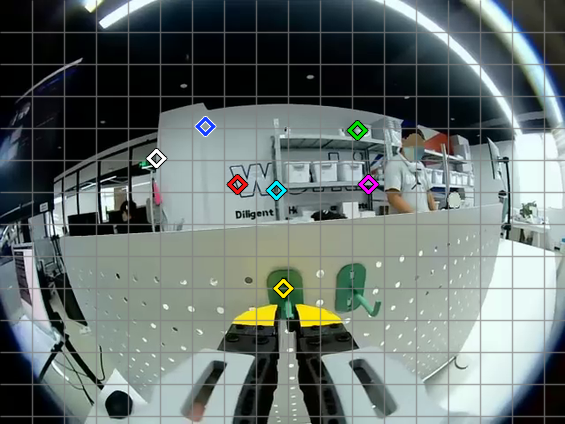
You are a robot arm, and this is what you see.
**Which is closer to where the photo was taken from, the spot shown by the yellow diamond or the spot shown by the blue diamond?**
Closer: the spot shown by the yellow diamond

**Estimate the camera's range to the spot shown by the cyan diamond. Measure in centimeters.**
Somewhere near 251 cm.

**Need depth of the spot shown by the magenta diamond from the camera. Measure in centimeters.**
It's roughly 227 cm from the lens.

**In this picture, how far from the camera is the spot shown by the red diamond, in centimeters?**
Estimated at 251 cm.

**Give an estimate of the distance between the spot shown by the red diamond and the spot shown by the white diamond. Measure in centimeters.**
~133 cm

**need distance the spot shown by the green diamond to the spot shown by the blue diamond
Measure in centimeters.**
214 cm or so.

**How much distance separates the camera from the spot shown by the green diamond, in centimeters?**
The depth is 221 cm.

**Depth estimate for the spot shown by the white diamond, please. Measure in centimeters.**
Its depth is about 218 cm.

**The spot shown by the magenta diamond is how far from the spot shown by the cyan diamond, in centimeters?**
That's roughly 124 cm.

